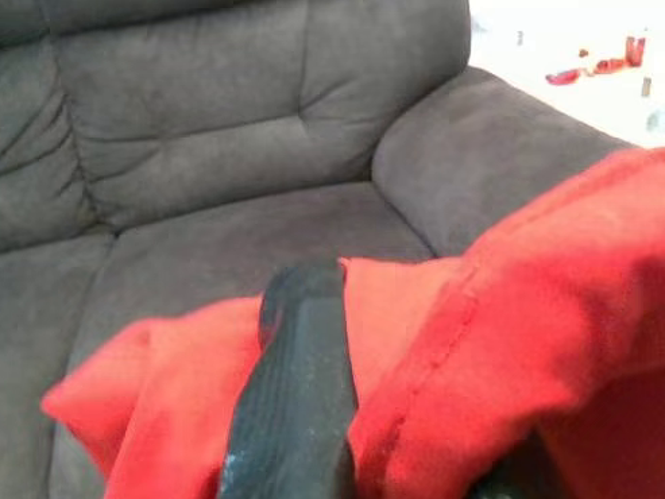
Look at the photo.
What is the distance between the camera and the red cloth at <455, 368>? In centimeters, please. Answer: 5.6 cm
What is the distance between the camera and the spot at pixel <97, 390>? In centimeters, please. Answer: 9.7 cm
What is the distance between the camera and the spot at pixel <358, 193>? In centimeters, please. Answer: 91.7 cm
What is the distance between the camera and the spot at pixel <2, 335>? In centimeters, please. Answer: 68.2 cm
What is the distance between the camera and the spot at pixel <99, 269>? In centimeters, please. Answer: 82.7 cm
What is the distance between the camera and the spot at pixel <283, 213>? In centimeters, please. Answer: 86.9 cm
